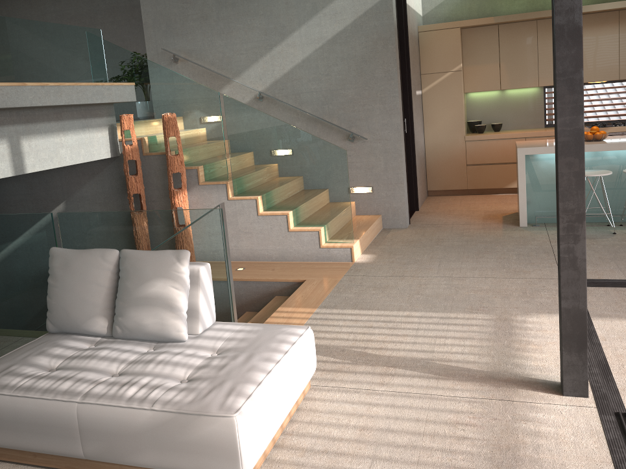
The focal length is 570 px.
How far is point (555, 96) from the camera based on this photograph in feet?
8.90

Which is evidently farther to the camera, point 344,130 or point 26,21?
point 344,130

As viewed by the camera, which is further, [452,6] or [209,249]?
[452,6]

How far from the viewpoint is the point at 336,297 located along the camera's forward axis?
4.79 m

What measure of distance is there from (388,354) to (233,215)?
2.84 meters

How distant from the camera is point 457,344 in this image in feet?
12.3

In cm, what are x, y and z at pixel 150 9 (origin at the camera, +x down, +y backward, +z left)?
(-294, -726, 212)

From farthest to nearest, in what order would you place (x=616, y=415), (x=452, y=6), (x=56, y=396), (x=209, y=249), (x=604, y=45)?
(x=452, y=6) > (x=604, y=45) > (x=209, y=249) > (x=616, y=415) > (x=56, y=396)

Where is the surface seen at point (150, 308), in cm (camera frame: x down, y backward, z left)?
(40, -316, 88)

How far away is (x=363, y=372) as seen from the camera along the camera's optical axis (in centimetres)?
349

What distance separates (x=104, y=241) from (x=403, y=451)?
252cm

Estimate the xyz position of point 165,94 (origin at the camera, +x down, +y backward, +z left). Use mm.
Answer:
(-1497, -6019, 1572)

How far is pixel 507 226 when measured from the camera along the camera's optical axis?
6.60 meters

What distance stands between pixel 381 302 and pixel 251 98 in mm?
3651

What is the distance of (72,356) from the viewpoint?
10.2 feet

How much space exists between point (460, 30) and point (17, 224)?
6.43m

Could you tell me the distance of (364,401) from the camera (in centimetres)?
317

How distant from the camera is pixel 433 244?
612cm

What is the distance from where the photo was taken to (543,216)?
6439 millimetres

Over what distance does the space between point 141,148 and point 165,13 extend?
2182 millimetres

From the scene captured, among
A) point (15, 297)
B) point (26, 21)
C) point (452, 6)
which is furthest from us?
point (452, 6)

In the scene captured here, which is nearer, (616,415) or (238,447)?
(238,447)

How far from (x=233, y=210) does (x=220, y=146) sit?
69cm
